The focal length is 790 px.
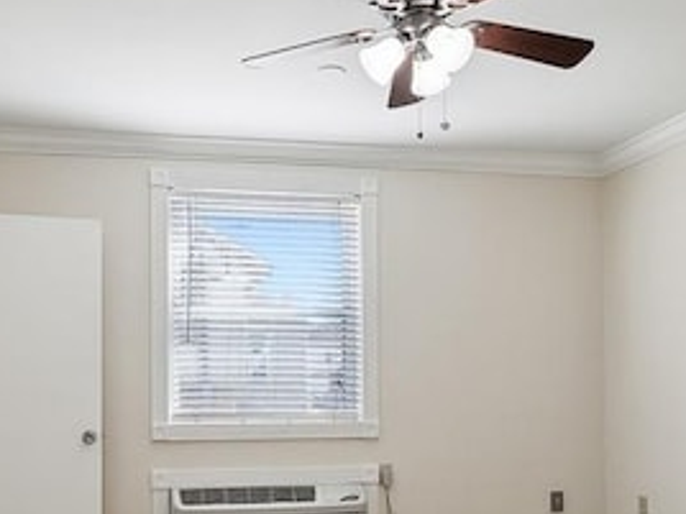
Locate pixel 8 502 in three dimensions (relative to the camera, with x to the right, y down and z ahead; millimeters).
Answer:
(-1589, 1166, 3539)

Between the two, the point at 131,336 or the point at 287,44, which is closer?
the point at 287,44

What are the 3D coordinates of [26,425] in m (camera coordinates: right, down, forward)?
(-1.52, 0.81, 3.62)

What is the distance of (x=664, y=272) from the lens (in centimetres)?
419

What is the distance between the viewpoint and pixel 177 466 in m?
3.97

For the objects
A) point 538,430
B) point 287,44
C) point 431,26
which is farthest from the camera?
point 538,430

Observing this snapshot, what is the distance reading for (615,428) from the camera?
448 centimetres

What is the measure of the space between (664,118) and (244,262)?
222 centimetres

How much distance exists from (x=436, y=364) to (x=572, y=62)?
7.49ft

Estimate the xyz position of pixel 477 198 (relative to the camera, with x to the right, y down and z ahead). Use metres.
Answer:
(0.75, -0.31, 4.63)

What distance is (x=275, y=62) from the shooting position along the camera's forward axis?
321 cm

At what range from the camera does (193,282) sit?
4157 mm

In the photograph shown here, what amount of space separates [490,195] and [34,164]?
249 cm

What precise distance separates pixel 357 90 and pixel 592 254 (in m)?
1.95

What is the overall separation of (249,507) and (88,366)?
1.08 metres

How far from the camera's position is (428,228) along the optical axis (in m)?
4.52

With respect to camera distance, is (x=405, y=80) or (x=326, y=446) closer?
(x=405, y=80)

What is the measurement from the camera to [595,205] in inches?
189

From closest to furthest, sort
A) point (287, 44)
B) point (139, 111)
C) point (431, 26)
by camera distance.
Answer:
point (431, 26) → point (287, 44) → point (139, 111)

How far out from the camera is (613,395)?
4.52m

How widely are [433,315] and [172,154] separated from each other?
5.46 ft

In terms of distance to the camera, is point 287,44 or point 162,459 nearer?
point 287,44

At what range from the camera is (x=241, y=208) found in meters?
4.30
